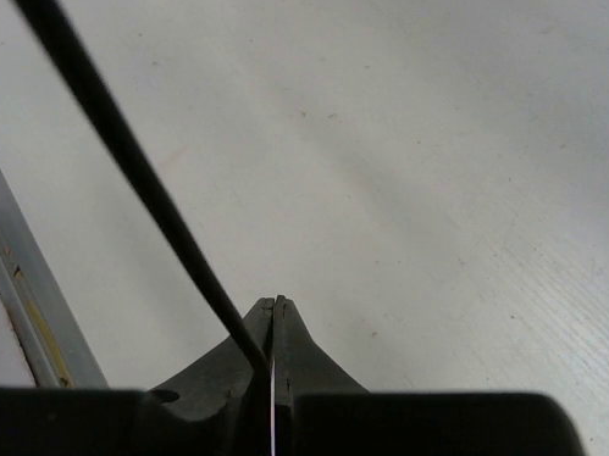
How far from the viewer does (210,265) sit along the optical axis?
281mm

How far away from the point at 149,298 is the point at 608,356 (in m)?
0.25

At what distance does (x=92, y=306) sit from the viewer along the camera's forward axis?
28.1cm

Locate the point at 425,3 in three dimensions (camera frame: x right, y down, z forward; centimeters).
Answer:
(8.5, -15.8, 34.7)

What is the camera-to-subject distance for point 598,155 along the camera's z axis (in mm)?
280

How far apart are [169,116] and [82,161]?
0.221 ft

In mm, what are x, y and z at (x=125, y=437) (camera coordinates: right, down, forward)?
(-12, 14, 31)

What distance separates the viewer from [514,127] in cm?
29.5

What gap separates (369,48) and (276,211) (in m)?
0.14

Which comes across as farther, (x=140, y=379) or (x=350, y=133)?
(x=350, y=133)

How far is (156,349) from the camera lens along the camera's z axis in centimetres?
26.4

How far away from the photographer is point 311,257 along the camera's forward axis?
27.6 cm

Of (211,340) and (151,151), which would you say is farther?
(151,151)

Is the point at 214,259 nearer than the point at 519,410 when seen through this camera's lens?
No

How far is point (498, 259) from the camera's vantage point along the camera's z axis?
26.2 cm

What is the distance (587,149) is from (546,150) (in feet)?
0.07

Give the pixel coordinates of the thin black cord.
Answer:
[112, 118]

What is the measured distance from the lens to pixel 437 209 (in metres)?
0.28
